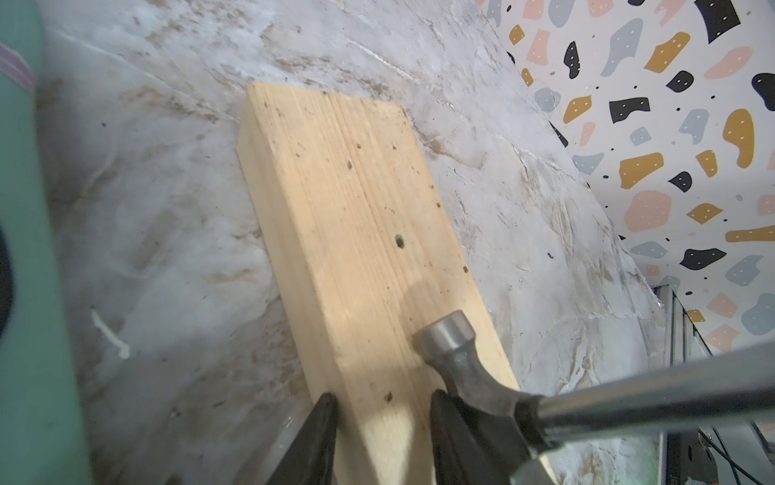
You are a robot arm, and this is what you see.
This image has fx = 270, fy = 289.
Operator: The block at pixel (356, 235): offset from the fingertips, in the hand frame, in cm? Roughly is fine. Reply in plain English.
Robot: For the tool tip to get to the block, move it 1 centimeter left, 5 centimeters up and 3 centimeters forward.
